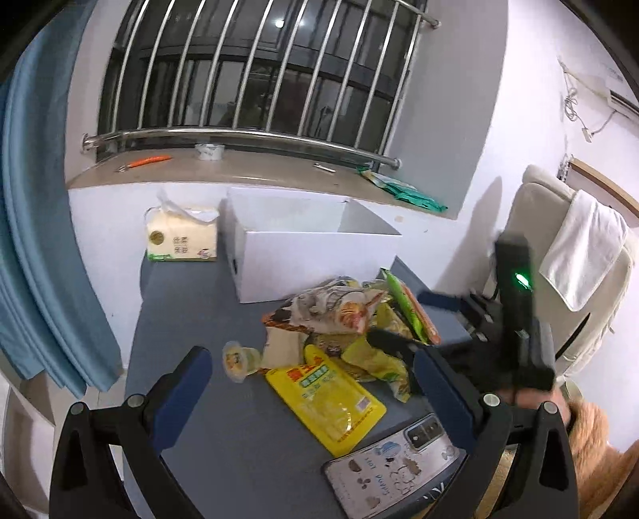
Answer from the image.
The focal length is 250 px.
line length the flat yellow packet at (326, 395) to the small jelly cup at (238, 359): 10 cm
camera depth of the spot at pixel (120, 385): 62 cm
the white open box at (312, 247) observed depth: 35 cm
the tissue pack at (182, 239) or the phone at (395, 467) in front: The phone
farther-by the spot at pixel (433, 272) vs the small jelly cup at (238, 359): 64 cm
